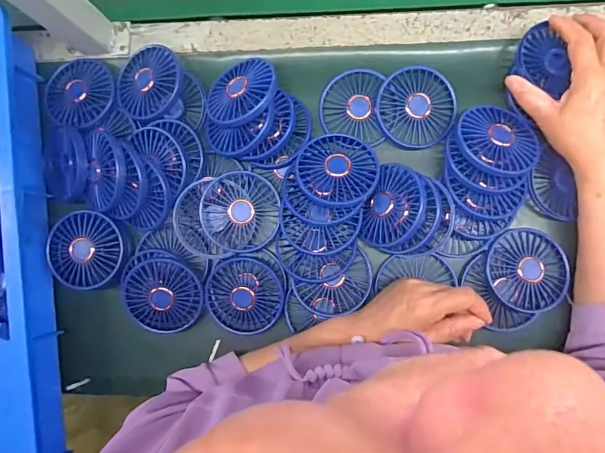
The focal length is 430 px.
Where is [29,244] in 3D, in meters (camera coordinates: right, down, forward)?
(-0.303, 0.020, 0.475)

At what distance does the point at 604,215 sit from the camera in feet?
1.34

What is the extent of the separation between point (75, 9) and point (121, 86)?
88mm

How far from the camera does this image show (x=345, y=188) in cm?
44.3

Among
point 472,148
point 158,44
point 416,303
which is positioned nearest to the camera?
point 416,303

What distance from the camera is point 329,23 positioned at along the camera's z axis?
0.49 meters

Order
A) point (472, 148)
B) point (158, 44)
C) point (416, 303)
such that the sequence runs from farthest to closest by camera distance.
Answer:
point (158, 44) > point (472, 148) > point (416, 303)

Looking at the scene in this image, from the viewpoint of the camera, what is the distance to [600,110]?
40.0 centimetres

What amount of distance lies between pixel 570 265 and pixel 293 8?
1.688 feet

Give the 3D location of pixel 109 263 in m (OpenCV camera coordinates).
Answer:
(-0.225, 0.044, 0.499)

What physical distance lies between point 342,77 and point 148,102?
8.78 inches

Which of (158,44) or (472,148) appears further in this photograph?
(158,44)

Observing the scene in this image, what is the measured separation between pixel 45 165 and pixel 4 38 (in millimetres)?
140

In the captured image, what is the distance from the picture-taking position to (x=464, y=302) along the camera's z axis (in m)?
0.39

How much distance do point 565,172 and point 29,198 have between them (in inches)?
22.70

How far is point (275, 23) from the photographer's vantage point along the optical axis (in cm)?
49.6

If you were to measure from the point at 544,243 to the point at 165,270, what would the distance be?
415 millimetres

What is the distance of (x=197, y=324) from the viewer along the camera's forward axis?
492 mm

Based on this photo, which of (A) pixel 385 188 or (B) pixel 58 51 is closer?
(A) pixel 385 188

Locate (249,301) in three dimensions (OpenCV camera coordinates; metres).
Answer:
(-0.058, 0.083, 0.473)

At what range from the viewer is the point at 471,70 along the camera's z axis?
0.47 metres

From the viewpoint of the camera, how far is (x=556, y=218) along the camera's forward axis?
455mm

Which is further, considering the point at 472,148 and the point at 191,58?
the point at 191,58
